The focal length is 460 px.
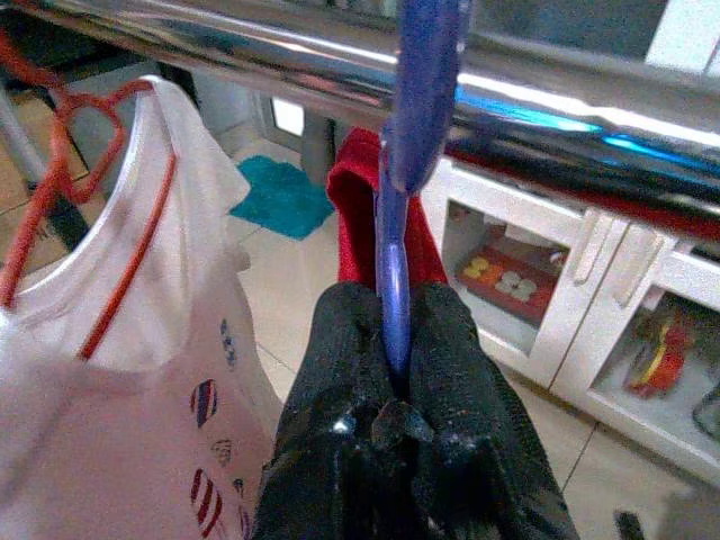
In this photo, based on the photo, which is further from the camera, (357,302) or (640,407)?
(640,407)

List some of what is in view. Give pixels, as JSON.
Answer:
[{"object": "rail", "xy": [585, 118]}, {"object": "blue hanger", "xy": [411, 135]}]

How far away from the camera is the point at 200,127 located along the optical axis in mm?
392

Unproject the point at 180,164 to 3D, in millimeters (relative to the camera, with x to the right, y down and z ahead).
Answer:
(-147, -83, 372)

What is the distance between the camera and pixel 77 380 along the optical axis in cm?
24.6

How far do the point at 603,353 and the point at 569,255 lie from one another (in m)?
0.209

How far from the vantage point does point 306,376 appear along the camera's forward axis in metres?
0.069

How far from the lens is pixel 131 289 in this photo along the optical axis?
0.309 m

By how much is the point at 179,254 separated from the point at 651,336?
2.769ft

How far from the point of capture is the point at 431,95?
0.063 metres

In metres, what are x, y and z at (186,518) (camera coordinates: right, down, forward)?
(-0.130, 0.188, 0.341)

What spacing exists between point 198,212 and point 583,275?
606 mm

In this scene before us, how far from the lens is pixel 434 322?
7.6 centimetres

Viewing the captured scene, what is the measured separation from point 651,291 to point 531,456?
778mm

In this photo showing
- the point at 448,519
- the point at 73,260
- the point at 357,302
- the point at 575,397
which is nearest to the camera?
the point at 448,519

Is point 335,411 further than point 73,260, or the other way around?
point 73,260

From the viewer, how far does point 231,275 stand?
47.5cm

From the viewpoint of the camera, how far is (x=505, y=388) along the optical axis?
7.1 cm
